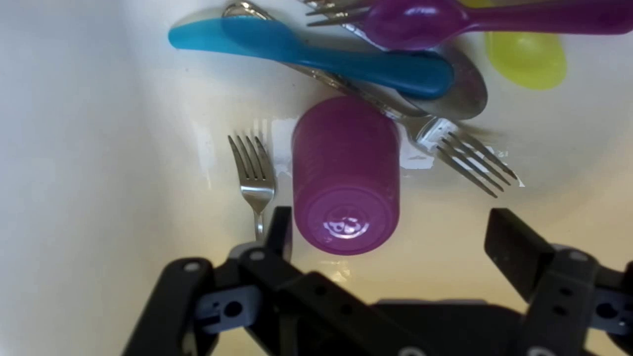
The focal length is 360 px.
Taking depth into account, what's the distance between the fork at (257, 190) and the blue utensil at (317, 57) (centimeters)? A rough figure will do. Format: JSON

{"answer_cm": 11}

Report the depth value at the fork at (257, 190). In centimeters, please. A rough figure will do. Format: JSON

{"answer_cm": 27}

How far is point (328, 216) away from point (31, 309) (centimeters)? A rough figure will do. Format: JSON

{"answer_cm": 14}

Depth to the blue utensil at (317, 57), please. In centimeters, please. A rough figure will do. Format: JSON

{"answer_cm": 21}

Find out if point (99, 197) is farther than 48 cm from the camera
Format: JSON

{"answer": false}

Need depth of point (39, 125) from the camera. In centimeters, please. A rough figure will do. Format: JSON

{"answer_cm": 16}

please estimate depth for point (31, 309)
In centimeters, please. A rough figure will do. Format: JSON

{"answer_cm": 17}

